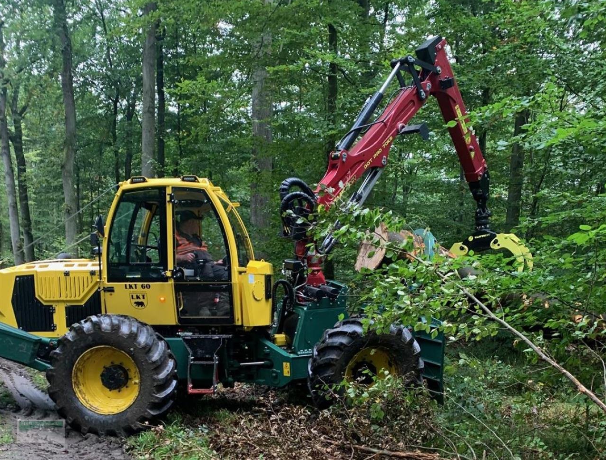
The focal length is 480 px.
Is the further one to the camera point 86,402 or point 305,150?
point 305,150

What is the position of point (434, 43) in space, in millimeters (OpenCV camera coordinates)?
(1657, -2364, 6121)

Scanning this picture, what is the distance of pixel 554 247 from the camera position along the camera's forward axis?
3715mm

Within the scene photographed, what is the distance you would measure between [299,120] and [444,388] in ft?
16.2

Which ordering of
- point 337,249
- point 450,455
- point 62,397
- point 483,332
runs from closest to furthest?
point 483,332 < point 450,455 < point 62,397 < point 337,249

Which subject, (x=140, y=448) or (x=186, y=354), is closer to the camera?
(x=140, y=448)

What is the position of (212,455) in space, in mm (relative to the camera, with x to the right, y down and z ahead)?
(-744, 1865, 3994)

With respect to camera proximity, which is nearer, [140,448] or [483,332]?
[483,332]

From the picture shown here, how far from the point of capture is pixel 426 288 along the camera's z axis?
10.2 ft

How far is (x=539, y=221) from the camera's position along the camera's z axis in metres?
4.23

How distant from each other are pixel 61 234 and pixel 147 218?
22.0 m

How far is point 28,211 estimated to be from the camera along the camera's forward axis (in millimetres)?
21668

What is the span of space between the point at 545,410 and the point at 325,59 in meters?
5.33

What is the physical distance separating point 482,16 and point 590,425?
7660mm

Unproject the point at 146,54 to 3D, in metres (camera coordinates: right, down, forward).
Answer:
(-4.60, -5.15, 14.25)

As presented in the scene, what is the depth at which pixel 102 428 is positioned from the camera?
182 inches

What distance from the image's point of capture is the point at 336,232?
3172mm

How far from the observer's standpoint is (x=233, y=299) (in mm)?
5145

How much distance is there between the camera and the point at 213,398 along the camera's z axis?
19.3ft

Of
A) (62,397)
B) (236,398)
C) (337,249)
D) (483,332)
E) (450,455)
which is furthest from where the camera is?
(337,249)

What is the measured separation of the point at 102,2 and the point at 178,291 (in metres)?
17.1

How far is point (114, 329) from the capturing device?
475 cm

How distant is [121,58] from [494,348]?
18.1 m
